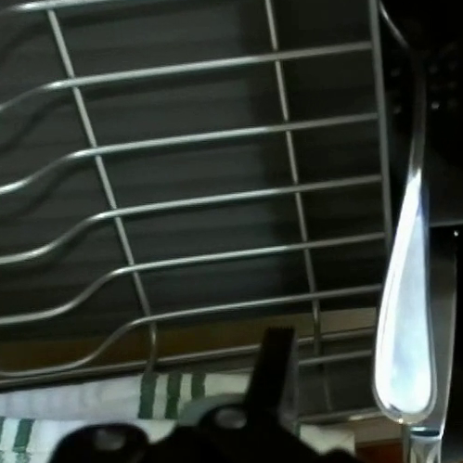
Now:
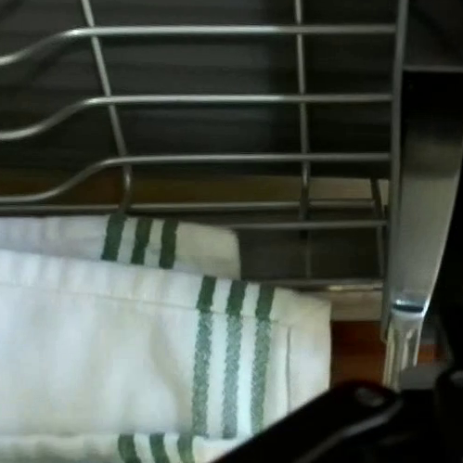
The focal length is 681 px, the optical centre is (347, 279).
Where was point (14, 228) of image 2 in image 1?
[56, 398]
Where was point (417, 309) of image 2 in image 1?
[434, 433]
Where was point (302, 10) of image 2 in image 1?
[298, 172]
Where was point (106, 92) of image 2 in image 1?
[130, 262]
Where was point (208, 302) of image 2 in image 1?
hidden
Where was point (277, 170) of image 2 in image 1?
[291, 309]
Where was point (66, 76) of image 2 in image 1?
[91, 251]
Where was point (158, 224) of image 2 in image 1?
[187, 378]
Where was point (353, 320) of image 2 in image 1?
[377, 441]
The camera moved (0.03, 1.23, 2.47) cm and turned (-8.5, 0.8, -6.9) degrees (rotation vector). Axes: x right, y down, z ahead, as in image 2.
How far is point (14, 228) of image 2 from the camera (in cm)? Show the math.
Match in image 1: (56, 398)
Lens distortion: small
With the camera's turn undone = (56, 398) rotated by (8.5, -0.8, 6.9) degrees = (42, 260)
Parallax in y = 260 - 228 = 32 px
Pixels from centre = 260 - 279 = -19 px
Depth = (focal length * move down - pixels from centre * move ahead) / parallax = (681 * 1.23 - (-19) * 2.47) / 32 = (837.63 - (-46.93)) / 32 = 884.56 / 32 = 27.6 cm
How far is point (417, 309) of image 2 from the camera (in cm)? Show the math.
Match in image 1: (434, 433)
Lens distortion: small
With the camera's turn undone = (434, 433) rotated by (8.5, -0.8, 6.9) degrees = (410, 338)
Parallax in y = 338 - 309 = 29 px
Pixels from centre = 338 - 279 = 59 px
Depth = (focal length * move down - pixels from centre * move ahead) / parallax = (681 * 1.23 - 59 * 2.47) / 29 = (837.63 - 145.73) / 29 = 691.9 / 29 = 23.9 cm
